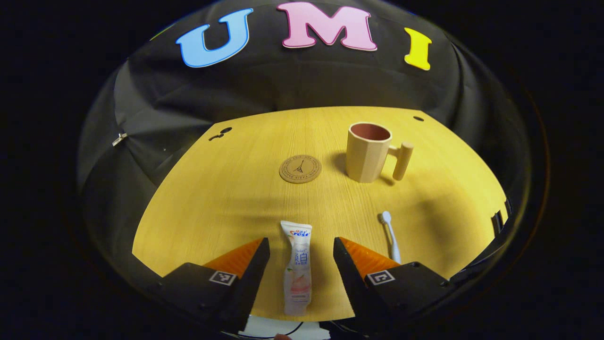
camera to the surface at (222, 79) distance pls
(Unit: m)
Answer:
About 0.436 metres from the camera.
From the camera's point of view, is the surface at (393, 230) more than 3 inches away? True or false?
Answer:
true
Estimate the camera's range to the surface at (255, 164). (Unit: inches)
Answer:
Around 14.1 inches.
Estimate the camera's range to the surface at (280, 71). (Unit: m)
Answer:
I'd estimate 0.447 metres.
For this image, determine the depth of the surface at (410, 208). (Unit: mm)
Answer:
Somewhere near 221 millimetres.
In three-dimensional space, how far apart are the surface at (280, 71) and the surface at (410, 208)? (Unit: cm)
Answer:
It comes to 63.4 centimetres.
